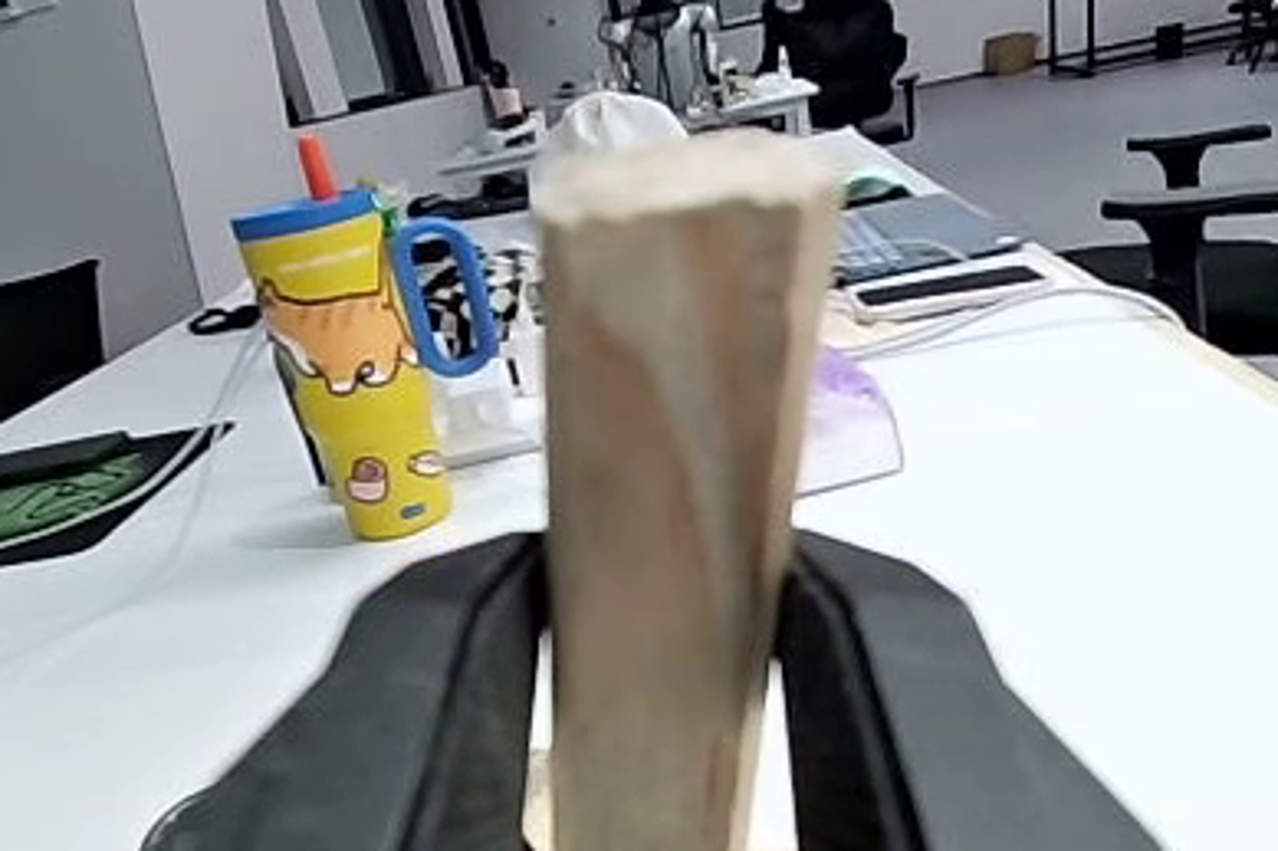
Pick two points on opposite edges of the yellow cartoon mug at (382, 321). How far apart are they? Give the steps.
Real size ~ 20.5 cm
Edge pixels: (340, 198), (449, 514)
Size in pixels = sqrt((449 - 340)**2 + (514 - 198)**2) = 334 px
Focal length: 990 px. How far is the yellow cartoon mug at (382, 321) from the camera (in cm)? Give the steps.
Distance = focal length * real size / size in pixels = 990 * 20.5 / 334 = 60.8 cm
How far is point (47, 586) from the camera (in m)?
0.680
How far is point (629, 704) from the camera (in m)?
0.097
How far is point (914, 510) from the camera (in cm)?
53.3
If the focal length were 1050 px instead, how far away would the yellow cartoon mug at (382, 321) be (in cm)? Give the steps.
Distance = focal length * real size / size in pixels = 1050 * 20.5 / 334 = 64.4 cm
